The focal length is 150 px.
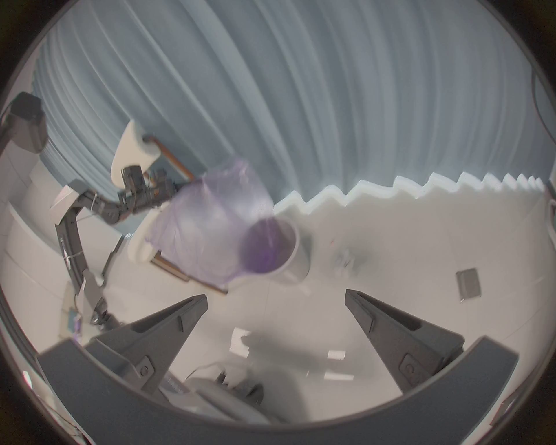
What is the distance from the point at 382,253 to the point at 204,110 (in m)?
0.865

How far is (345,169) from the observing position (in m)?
0.619

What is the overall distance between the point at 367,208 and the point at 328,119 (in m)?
0.425

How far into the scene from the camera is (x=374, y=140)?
0.463m

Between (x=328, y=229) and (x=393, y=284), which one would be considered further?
(x=328, y=229)

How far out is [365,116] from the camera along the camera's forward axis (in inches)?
15.73

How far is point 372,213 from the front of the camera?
61.1 cm

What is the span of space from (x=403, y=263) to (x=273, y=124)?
70.8 centimetres

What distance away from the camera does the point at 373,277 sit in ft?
1.518

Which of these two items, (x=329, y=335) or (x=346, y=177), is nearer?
(x=329, y=335)

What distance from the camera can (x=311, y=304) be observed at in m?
0.483

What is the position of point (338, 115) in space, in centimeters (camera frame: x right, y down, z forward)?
(21.2, -37.3, 42.9)

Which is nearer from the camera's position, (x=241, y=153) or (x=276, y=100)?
(x=276, y=100)

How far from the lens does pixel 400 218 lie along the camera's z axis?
1.784 ft

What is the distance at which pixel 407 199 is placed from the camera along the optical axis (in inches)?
22.56

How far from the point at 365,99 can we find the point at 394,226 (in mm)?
499

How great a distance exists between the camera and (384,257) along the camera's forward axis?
19.12 inches

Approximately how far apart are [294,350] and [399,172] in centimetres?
83.1

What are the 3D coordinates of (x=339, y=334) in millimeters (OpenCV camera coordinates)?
(198, 358, 393)

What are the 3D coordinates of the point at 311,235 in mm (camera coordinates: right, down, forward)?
(155, 59, 682)

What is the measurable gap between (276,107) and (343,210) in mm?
529
